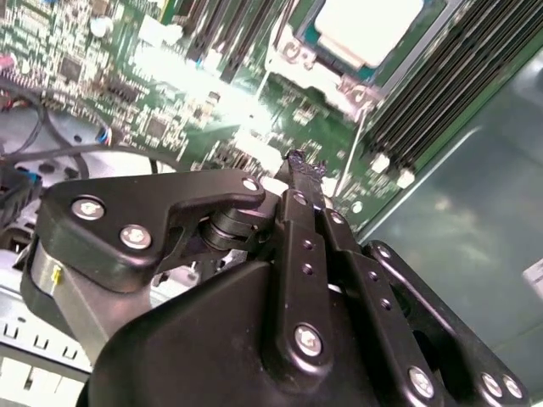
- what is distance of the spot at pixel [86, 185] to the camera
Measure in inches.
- 3.0 in
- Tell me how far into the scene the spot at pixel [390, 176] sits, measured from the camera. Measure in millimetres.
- 209 mm
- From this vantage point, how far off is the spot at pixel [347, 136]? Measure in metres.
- 0.215 m
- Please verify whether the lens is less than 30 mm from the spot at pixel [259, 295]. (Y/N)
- N
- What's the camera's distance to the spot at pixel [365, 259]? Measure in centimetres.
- 10.0 cm
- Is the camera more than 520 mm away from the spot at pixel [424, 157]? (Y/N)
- N
